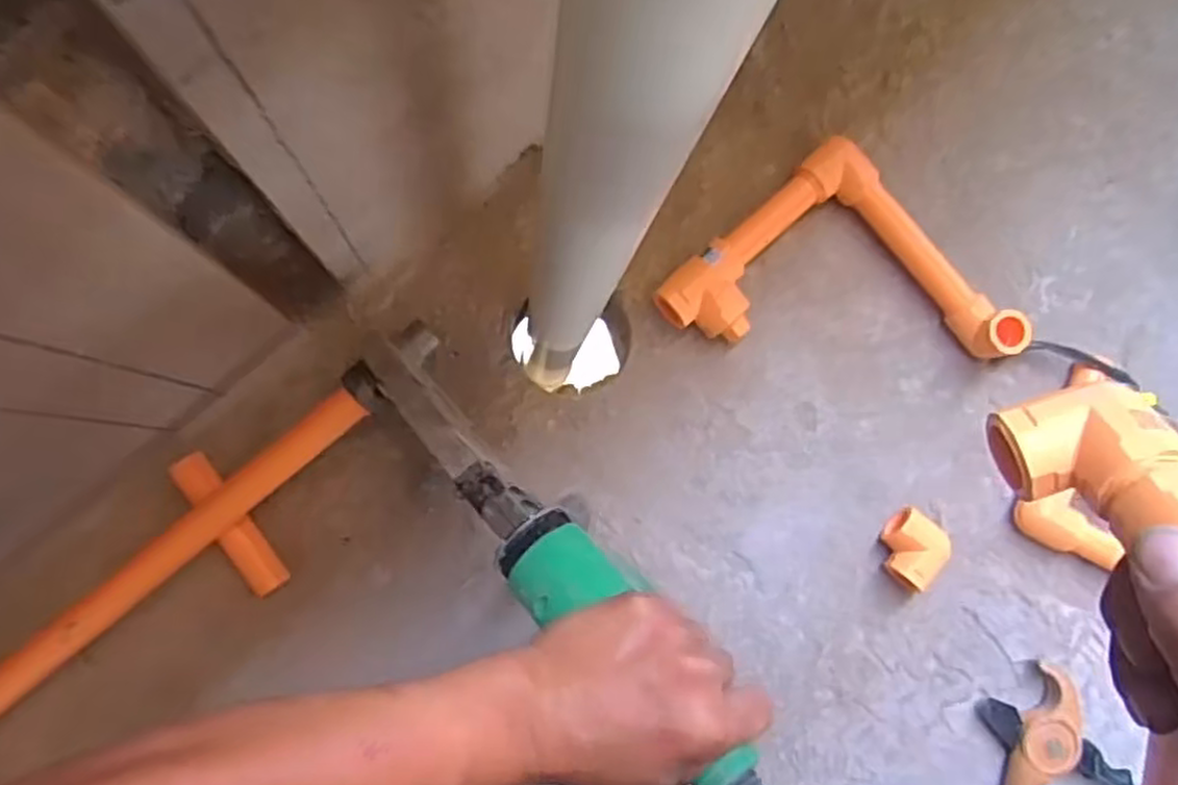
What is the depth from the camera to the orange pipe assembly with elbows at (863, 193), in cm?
61.4
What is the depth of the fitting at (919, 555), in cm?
61.6
